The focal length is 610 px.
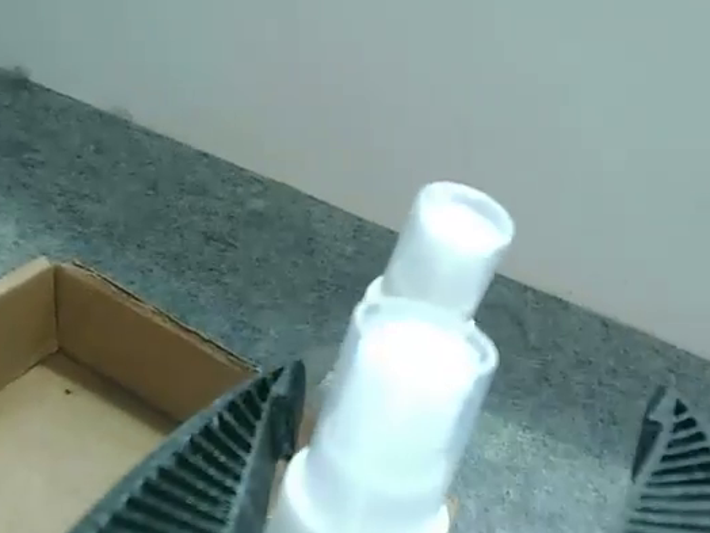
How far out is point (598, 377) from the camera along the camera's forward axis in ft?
1.033

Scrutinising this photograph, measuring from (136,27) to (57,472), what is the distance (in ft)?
0.766

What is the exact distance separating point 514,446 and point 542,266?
12.6 cm

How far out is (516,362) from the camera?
0.992 feet

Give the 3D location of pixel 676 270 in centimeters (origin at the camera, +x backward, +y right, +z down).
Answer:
(-33.7, 17.8, 0.2)

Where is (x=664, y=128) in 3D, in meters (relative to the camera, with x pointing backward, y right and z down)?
(-0.298, 0.151, -0.067)

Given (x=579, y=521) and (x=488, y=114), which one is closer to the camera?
(x=579, y=521)

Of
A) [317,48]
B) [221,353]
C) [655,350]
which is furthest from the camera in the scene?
[655,350]

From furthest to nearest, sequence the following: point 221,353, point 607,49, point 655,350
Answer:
point 655,350 → point 607,49 → point 221,353

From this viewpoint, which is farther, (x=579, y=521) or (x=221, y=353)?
(x=579, y=521)

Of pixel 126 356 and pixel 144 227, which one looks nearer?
pixel 126 356

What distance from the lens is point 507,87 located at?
0.302 meters

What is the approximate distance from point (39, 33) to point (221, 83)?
10.5 cm

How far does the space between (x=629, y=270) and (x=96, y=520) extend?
325mm

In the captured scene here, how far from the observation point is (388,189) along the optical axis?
1.133 ft

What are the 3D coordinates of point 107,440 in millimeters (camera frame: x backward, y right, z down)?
(-203, -81, 57)

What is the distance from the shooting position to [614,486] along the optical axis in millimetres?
263

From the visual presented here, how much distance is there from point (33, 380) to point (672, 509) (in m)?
0.199

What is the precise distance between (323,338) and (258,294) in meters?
0.037

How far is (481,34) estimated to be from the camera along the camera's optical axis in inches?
11.47

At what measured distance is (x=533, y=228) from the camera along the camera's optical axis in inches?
13.41

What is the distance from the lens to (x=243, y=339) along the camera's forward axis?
25.8 centimetres

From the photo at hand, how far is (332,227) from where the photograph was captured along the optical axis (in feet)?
1.113
